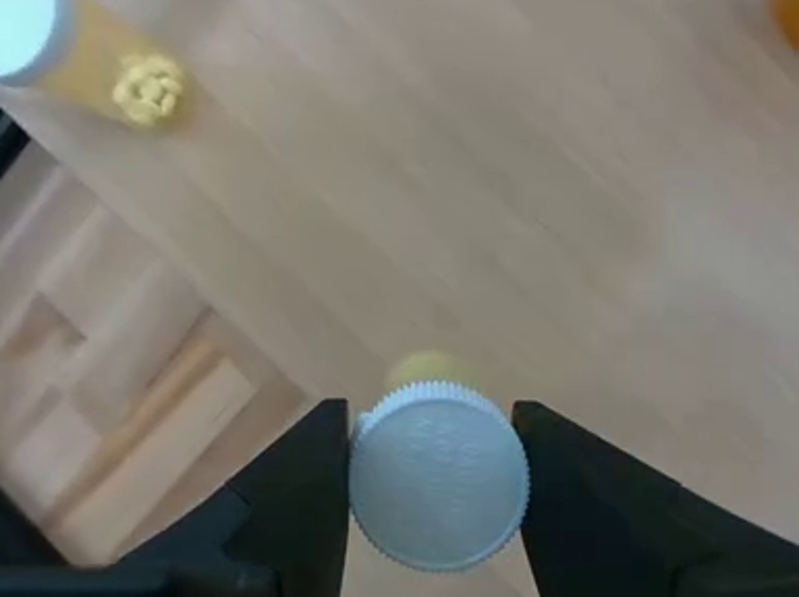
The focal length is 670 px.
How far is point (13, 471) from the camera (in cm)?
37.1
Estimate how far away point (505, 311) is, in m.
0.17
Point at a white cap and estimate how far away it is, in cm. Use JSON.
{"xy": [436, 471], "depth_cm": 9.4}
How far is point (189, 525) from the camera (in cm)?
6.6
